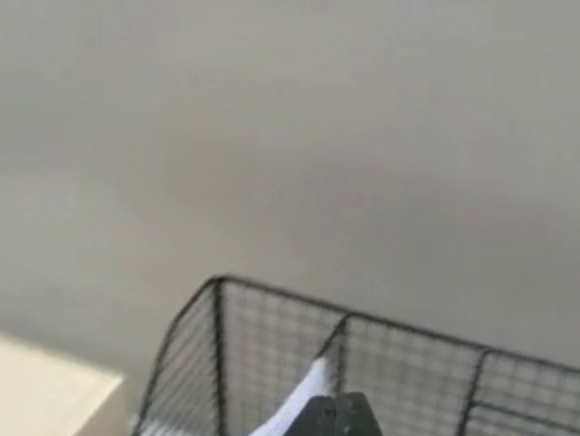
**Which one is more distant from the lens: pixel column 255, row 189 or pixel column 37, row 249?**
pixel column 37, row 249

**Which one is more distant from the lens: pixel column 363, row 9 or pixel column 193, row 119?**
pixel column 193, row 119

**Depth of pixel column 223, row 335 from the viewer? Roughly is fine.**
around 54 cm

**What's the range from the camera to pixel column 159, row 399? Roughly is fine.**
around 52 cm

